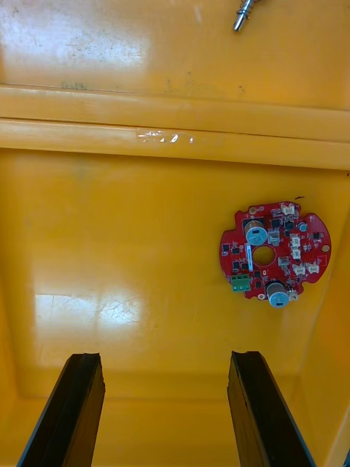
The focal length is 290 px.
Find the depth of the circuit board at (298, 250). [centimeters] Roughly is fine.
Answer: About 23 centimeters.
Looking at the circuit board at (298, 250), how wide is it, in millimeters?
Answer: About 90 millimeters across.
